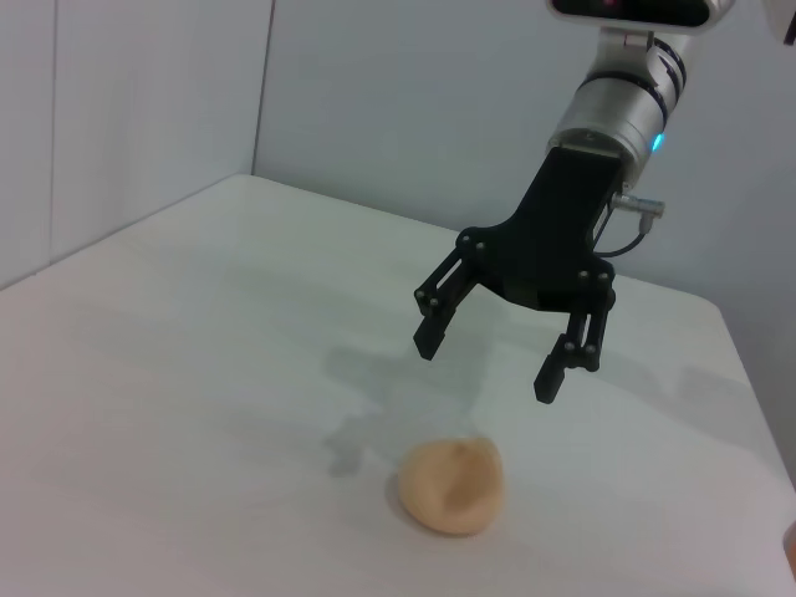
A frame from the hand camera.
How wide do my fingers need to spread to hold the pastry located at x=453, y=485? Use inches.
2.4 inches

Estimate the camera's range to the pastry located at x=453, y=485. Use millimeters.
433 millimeters

